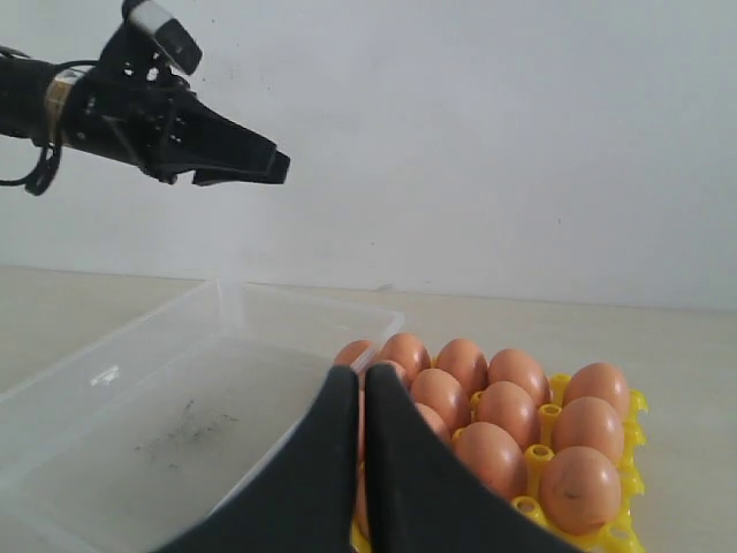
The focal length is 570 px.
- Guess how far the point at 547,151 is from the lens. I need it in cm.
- About 61.3 centimetres from the camera.
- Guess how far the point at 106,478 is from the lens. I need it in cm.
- About 43.9 centimetres from the camera.
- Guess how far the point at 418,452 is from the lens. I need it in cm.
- About 8.2 centimetres from the camera.
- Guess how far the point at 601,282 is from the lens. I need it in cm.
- About 65.7 centimetres from the camera.
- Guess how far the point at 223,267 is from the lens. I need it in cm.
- About 79.6 centimetres from the camera.
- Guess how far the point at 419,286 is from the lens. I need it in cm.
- About 72.3 centimetres from the camera.
